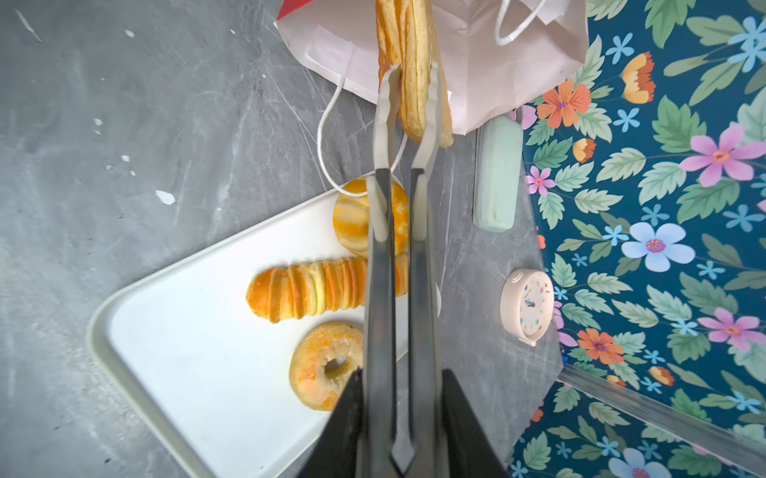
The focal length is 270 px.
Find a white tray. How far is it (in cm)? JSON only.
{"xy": [186, 351], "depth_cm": 23.3}
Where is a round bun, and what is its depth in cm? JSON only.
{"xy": [350, 219], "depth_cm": 26.9}
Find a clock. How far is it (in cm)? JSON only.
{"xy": [527, 306], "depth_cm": 49.7}
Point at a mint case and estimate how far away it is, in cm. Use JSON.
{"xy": [497, 173], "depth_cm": 41.1}
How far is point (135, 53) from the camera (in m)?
0.21
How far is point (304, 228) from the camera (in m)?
0.29
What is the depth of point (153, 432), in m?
0.23
